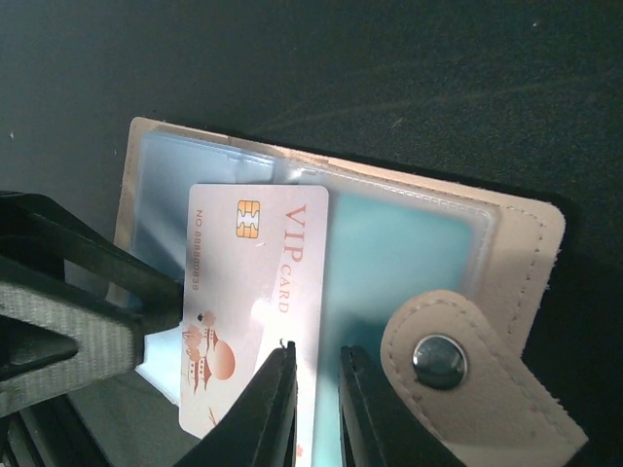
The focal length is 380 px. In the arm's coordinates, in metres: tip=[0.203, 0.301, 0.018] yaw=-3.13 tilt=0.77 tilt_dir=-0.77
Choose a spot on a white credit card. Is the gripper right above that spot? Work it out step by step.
White credit card: pixel (256, 235)
Spot straight below the gripper: (332, 361)
Error right in the image ≈ -0.026 m
Error up in the image ≈ 0.034 m
Image right, in the arm's axes = (cos(yaw), sin(yaw)) = (cos(-3.13), sin(-3.13)) = (-1.000, -0.012)
Image up, in the arm's axes = (-sin(yaw), cos(yaw)) = (0.012, -1.000)
Move = error right · image right + error up · image up = -0.026 · (-1.000, -0.012) + 0.034 · (0.012, -1.000) = (0.026, -0.034) m
New position = tip + move = (0.203, 0.301) + (0.026, -0.034) = (0.229, 0.267) m
Length of the move = √(0.026² + (-0.034)²) = 0.043 m
Lined up (within 0.02 m)? 0.043 ≥ 0.02, so no
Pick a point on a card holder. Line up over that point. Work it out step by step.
Card holder: pixel (410, 235)
Spot straight below the gripper: (332, 361)
Error right in the image ≈ 0.021 m
Error up in the image ≈ 0.033 m
Image right, in the arm's axes = (cos(yaw), sin(yaw)) = (cos(-3.13), sin(-3.13)) = (-1.000, -0.012)
Image up, in the arm's axes = (-sin(yaw), cos(yaw)) = (0.012, -1.000)
Move = error right · image right + error up · image up = 0.021 · (-1.000, -0.012) + 0.033 · (0.012, -1.000) = (-0.021, -0.033) m
New position = tip + move = (0.203, 0.301) + (-0.021, -0.033) = (0.182, 0.268) m
Length of the move = √((-0.021)² + (-0.033)²) = 0.039 m
Lined up already (within 0.02 m)? 0.039 ≥ 0.02, so no
